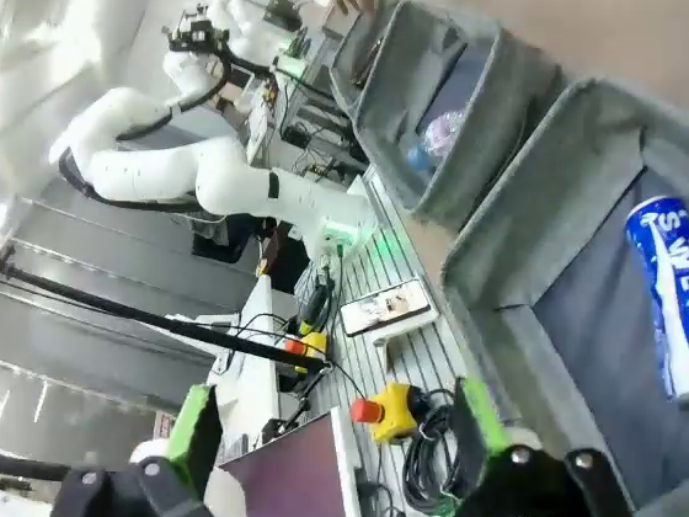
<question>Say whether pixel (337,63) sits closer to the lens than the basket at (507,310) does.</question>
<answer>No</answer>
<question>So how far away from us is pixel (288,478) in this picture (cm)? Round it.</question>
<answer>76 cm</answer>
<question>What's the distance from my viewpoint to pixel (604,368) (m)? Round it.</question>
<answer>0.28 m</answer>
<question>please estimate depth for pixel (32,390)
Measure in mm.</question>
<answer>2391 mm</answer>
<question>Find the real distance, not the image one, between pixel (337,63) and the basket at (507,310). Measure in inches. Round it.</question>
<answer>29 in</answer>
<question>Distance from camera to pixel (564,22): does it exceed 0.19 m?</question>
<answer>Yes</answer>
